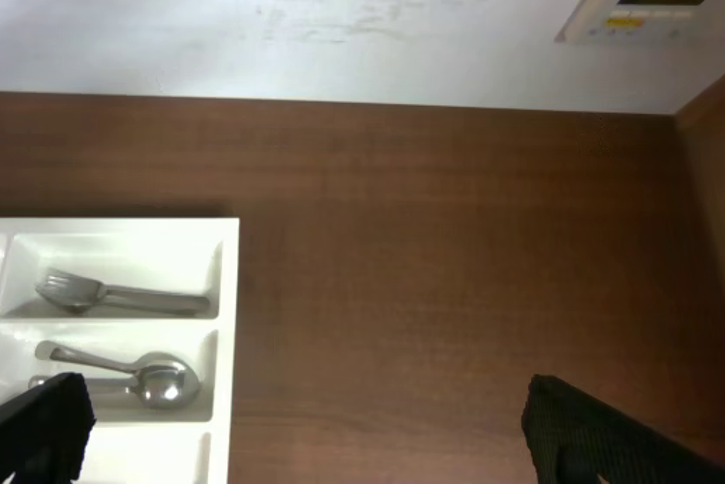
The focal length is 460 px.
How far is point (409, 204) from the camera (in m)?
0.589
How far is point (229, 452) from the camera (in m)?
0.484
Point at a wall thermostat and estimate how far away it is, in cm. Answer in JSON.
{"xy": [635, 10], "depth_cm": 46.5}
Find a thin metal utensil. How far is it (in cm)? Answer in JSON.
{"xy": [73, 291], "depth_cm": 53.3}
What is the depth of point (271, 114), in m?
0.636
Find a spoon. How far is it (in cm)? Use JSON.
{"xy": [163, 383], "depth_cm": 49.8}
